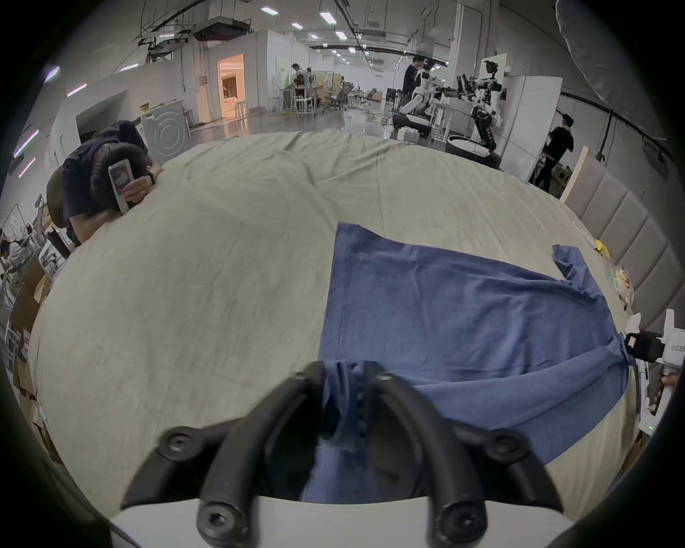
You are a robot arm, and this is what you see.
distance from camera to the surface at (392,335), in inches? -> 6.8 inches
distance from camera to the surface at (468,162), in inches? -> 23.9 inches
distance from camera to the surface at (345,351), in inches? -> 6.4 inches
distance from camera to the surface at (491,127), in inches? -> 62.2 inches
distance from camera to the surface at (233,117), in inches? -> 169.3 inches
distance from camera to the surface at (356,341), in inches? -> 6.6 inches
